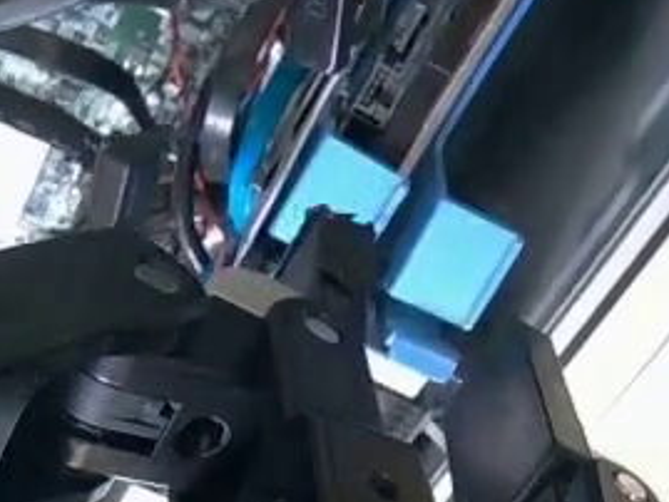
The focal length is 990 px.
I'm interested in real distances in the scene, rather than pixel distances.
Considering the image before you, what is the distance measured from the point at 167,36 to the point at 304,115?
4.76 inches

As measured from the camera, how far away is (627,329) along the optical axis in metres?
0.404

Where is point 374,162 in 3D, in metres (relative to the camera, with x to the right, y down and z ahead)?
(0.009, -0.018, 0.212)

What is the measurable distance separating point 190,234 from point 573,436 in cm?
17.7

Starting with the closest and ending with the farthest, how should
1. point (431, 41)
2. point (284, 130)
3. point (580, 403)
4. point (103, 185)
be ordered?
1. point (103, 185)
2. point (431, 41)
3. point (284, 130)
4. point (580, 403)

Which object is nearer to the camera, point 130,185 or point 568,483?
point 568,483

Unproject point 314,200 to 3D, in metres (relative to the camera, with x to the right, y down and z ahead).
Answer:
(-0.004, -0.011, 0.217)

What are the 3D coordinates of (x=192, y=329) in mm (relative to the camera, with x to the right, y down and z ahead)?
(-15, 9, 107)

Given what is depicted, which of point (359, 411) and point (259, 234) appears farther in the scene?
point (259, 234)

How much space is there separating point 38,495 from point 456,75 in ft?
0.459

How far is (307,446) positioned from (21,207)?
0.291 meters

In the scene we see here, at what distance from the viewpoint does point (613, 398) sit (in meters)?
0.418

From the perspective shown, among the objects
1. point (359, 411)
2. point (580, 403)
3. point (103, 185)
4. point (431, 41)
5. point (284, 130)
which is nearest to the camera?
point (359, 411)

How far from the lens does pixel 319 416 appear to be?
96mm

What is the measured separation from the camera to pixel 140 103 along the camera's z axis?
0.793 feet

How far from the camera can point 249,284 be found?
0.401 feet

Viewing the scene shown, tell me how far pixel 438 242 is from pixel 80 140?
0.281ft

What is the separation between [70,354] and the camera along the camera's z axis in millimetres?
94

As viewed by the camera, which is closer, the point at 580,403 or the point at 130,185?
the point at 130,185

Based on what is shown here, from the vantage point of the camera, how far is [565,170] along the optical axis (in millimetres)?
260

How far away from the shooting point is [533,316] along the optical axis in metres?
0.232

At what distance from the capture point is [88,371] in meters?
0.098

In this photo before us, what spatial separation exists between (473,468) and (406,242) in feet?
0.306
